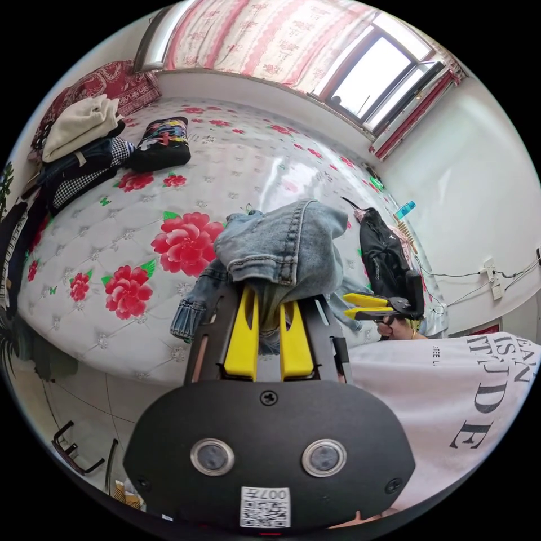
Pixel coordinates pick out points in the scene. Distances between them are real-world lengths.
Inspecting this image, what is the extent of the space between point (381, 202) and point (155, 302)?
1782 mm

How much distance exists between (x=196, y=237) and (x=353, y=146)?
7.076ft

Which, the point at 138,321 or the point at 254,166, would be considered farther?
the point at 254,166

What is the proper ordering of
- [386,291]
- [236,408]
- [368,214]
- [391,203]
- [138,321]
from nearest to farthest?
[236,408] → [138,321] → [386,291] → [368,214] → [391,203]

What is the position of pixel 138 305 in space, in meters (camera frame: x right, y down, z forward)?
(-0.302, 0.069, 0.277)

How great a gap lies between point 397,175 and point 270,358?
230.0cm

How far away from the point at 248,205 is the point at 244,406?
1.815ft

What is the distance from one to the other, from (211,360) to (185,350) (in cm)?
29.4

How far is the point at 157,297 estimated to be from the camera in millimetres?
302

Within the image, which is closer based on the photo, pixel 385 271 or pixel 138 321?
pixel 138 321

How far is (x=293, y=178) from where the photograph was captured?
705 millimetres

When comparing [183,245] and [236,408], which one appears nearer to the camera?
[236,408]

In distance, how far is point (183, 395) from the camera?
43 millimetres

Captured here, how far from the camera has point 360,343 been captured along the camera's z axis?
1.513 feet

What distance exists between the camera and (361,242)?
0.707 meters

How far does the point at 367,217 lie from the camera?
2.566 feet

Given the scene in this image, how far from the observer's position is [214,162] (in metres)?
0.552

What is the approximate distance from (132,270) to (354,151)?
2.389m

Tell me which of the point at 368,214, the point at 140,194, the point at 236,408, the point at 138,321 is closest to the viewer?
the point at 236,408

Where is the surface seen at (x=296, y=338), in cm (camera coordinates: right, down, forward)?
(1.2, 3.2, 7.5)

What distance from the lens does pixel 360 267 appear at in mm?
627

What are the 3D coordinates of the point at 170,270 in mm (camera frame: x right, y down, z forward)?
(-245, -9, 336)

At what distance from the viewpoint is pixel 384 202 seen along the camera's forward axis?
4.174 feet
